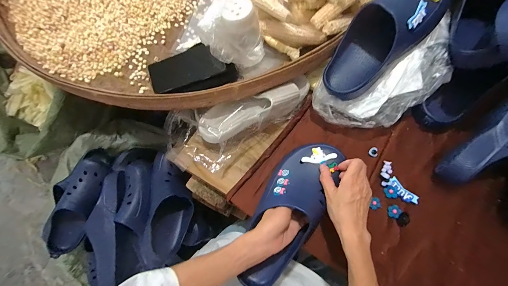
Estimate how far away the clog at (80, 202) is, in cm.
66.0
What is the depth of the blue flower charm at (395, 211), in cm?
46.9
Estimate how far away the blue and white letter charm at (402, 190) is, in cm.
48.2
